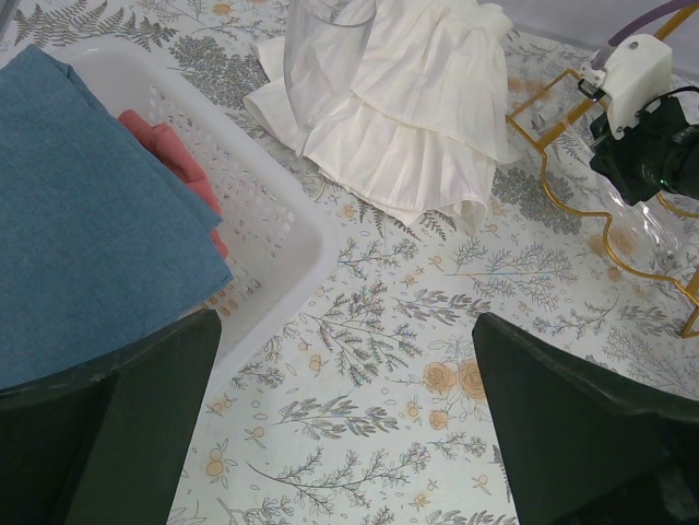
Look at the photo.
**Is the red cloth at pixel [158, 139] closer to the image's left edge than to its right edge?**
yes

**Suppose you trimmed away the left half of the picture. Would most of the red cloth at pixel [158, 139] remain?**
no

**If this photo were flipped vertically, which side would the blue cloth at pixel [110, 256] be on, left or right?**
left

